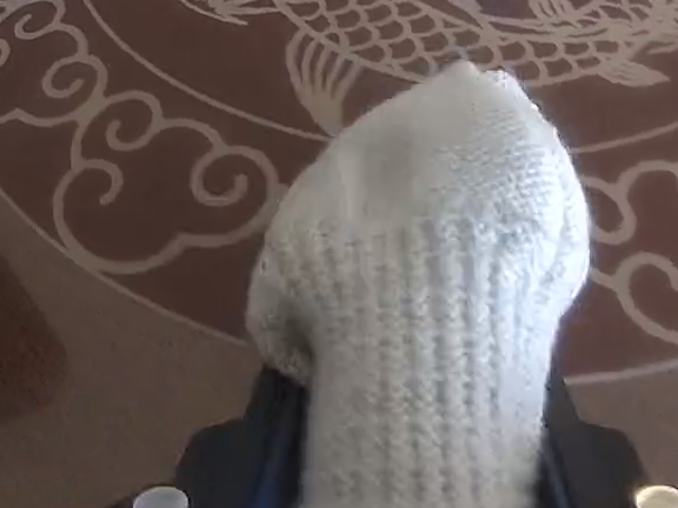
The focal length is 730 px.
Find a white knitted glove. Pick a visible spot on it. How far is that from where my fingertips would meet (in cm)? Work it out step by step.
Where the fingertips would meet: pixel (406, 379), depth ≈ 12.9 cm
White knitted glove: pixel (421, 268), depth ≈ 10.0 cm
Forward = object depth - fingertip depth = 10.0 - 12.9 = -2.9 cm
Right of the fingertips ≈ 0.2 cm
Down from the fingertips ≈ -2.4 cm
Total distance = √(forward² + right² + down²) = √((-2.9)² + 0.2² + (-2.4)²) = 3.8 cm
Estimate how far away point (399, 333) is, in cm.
9.6
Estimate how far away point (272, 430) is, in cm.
9.4
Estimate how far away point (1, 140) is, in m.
0.165
